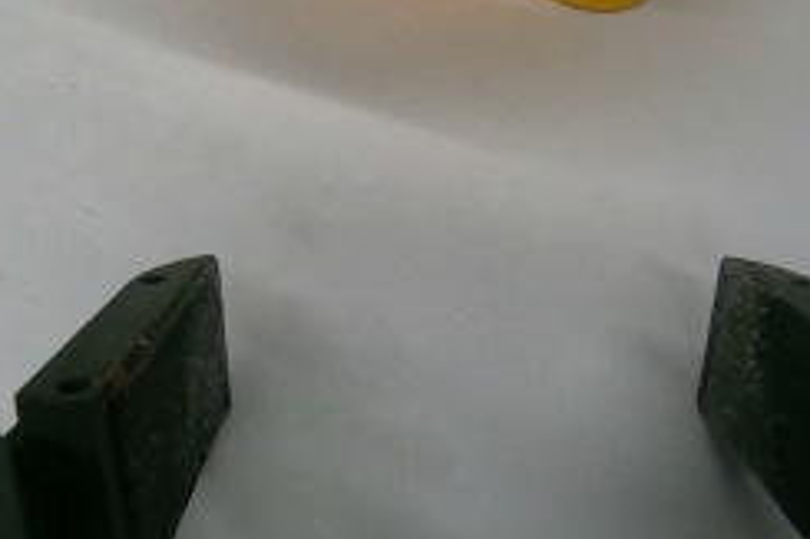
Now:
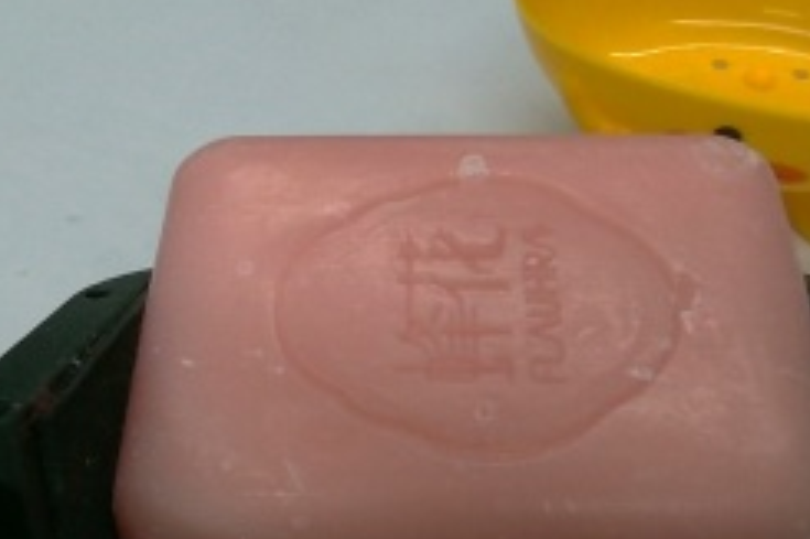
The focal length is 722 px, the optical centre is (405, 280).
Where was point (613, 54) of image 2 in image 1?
out of view
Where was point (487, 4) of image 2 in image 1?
out of view
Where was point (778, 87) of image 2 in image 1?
out of view
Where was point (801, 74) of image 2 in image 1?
out of view
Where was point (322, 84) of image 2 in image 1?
out of view
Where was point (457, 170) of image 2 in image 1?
out of view
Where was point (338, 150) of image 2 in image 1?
out of view
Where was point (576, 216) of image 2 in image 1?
out of view
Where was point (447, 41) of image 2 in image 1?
out of view
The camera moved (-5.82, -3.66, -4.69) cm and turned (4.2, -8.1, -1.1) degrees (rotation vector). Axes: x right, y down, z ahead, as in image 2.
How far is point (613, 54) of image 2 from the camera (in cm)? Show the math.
Same point in image 1: out of view, so can't triangulate
Depth by eye ≈ 19.6 cm
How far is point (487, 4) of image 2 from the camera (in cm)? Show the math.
Same point in image 1: out of view, so can't triangulate
Depth by eye ≈ 25.6 cm
